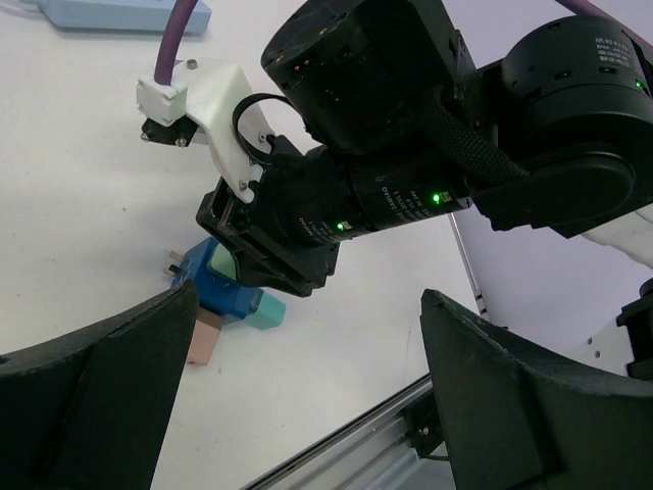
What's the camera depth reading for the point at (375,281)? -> Maybe 0.587 m.
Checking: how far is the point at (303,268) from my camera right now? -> I'd say 0.261 m.
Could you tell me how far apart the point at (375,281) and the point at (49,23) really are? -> About 0.475 m, straight-line.
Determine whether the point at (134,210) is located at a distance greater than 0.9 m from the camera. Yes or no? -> No
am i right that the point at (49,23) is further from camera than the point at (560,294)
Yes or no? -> No
